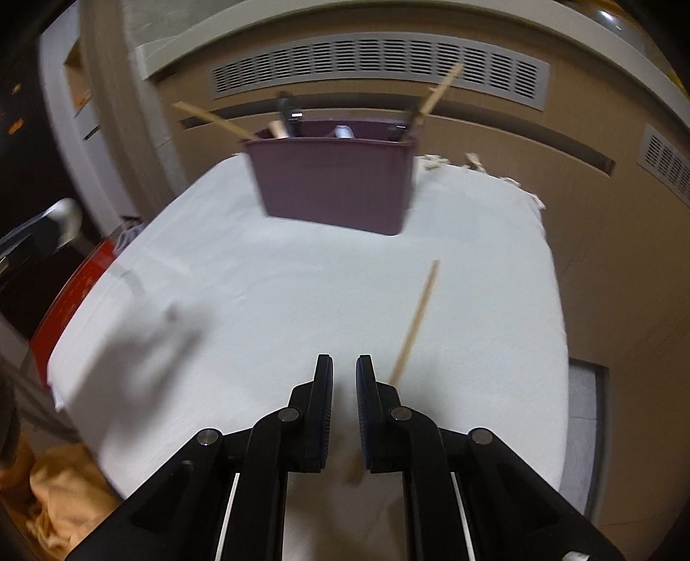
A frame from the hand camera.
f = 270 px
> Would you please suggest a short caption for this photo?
Robot gripper above a wooden stick
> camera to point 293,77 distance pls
approximately 0.326 meters
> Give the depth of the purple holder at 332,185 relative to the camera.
approximately 0.251 meters
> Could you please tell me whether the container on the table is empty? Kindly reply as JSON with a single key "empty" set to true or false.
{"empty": false}
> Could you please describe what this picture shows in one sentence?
A black two-fingered gripper reaches over a white-covered table where a thin wooden stick lies in front of a purple container holding several utensils or sticks.
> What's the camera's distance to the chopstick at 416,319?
approximately 0.210 meters
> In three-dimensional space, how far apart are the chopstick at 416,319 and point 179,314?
approximately 0.224 meters
